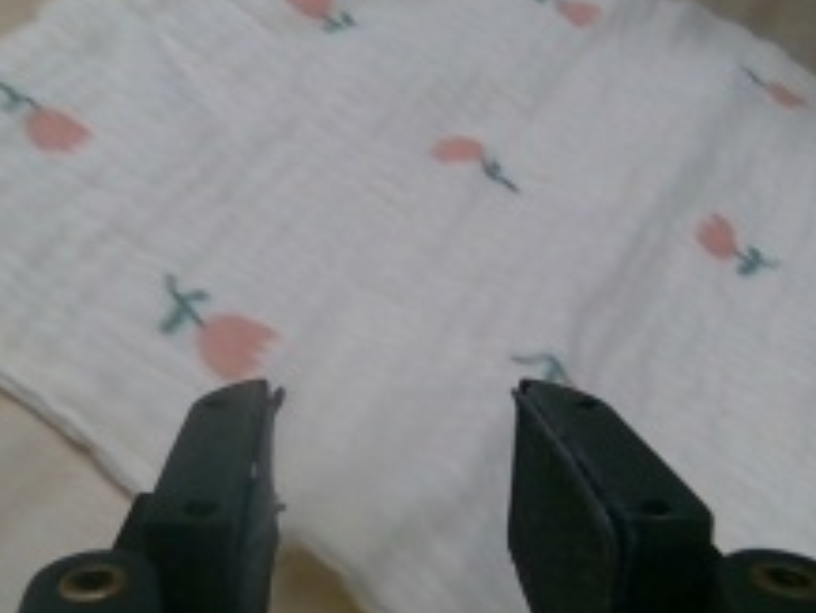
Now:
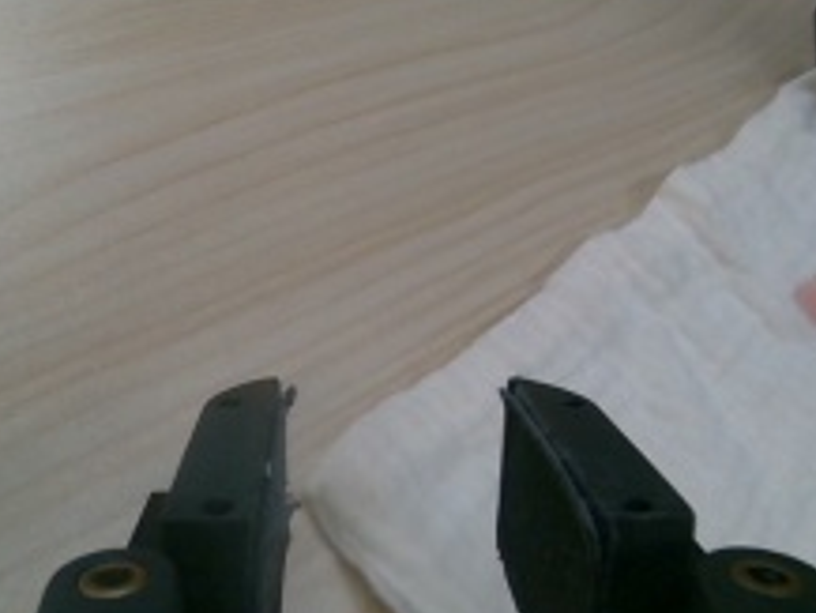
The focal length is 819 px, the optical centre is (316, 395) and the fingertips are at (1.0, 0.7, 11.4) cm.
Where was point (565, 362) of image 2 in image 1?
[42, 67]
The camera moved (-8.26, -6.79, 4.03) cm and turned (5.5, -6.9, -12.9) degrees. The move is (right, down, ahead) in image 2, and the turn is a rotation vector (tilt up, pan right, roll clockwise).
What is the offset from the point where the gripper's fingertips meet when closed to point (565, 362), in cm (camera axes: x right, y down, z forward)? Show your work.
Match in image 1: (42, 67)
Lens distortion: small
Corrected for the turn = (42, 67) rotated by (-5.5, 6.9, 12.9) degrees = (220, 124)
Disparity in x = 220 - 565 = -345 px
Pixels from centre = 220 - 316 = -96 px
Depth = (focal length * move right - pixels from centre * move ahead) / disparity = (819 * (-8.26) - (-96) * 4.03) / (-345) = (-6764.94 - (-386.88)) / (-345) = -6378.06 / (-345) = 18.5 cm
Right of the camera = (x - centre x) * depth / focal length = (565 - 316) * 18.5 / 819 = 5.6 cm
Down from the camera = (y - centre y) * depth / focal length = (362 - 395) * 18.5 / 819 = -0.7 cm
Offset = (right, down, depth) - fingertips = (5.6, -0.7, 18.5) - (1.0, 0.7, 11.4) = (4.6, -1.4, 7.1) cm
Between the fingers? no
